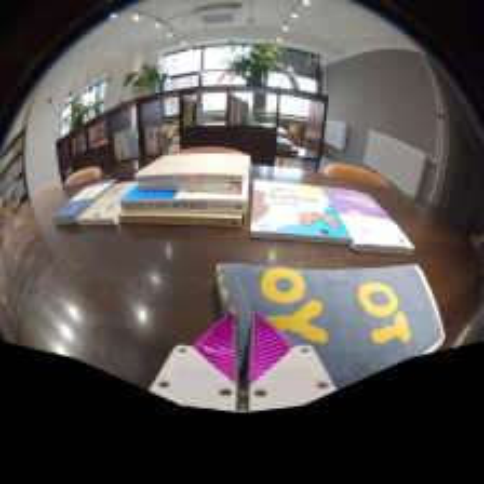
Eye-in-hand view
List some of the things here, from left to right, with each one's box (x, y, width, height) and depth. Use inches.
dark wooden bookshelf: [56, 86, 272, 96], 168.7 in
book: [76, 182, 60, 43], 14.1 in
book: [119, 212, 123, 15], 13.0 in
book: [121, 173, 127, 41], 12.6 in
book: [134, 153, 117, 31], 13.5 in
book: [138, 182, 104, 12], 13.2 in
book: [251, 179, 101, 65], 14.4 in
book: [322, 186, 93, 69], 13.1 in
orange chair: [324, 164, 67, 24], 26.7 in
white radiator: [324, 119, 24, 30], 139.3 in

